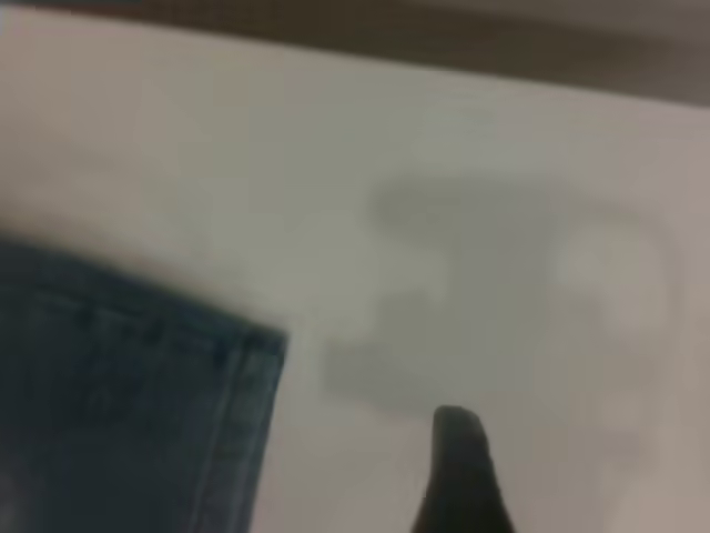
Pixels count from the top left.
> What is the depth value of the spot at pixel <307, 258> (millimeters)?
~338 mm
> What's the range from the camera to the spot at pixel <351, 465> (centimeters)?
~34.0 cm
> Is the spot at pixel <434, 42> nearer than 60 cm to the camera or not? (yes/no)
Yes
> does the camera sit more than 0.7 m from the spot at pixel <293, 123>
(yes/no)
No
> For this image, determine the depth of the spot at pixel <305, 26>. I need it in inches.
~13.7 in
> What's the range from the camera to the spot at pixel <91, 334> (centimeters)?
~32.7 cm
